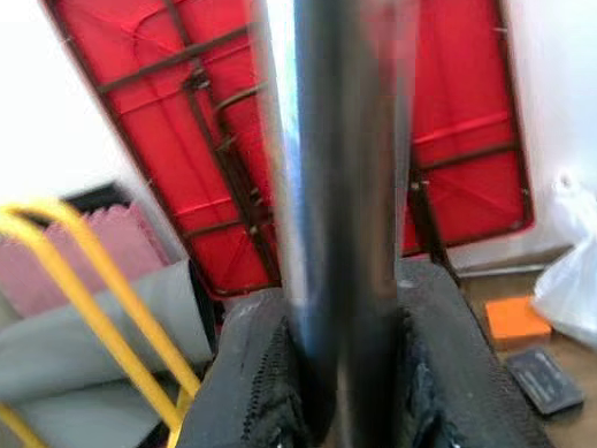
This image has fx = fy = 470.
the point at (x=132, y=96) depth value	41.8 inches.
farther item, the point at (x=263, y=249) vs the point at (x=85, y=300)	The point at (x=263, y=249).
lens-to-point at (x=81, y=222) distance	37.6 inches.
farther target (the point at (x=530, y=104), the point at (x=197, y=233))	The point at (x=197, y=233).
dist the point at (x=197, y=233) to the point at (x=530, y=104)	33.5 inches.
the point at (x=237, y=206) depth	43.5 inches.
